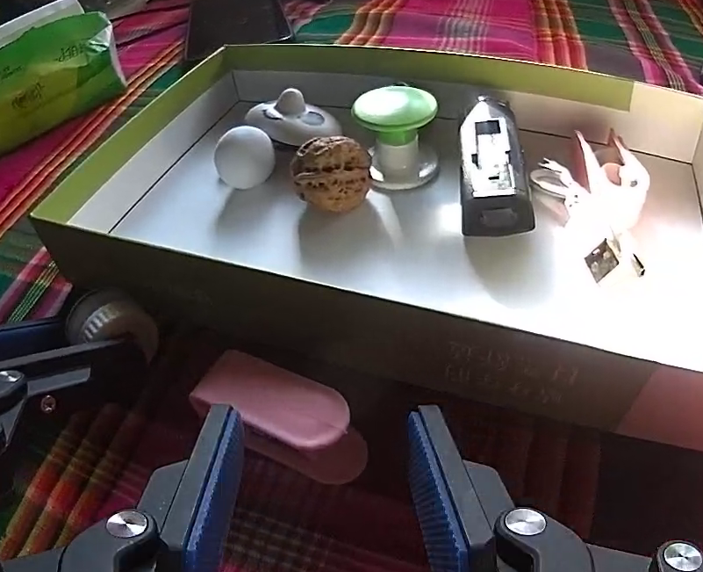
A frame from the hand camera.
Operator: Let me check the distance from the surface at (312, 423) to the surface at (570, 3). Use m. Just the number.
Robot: 0.402
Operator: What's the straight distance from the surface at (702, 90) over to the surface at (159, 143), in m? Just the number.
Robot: 0.300
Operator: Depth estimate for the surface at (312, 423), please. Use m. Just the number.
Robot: 0.127
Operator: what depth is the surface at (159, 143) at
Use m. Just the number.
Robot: 0.232
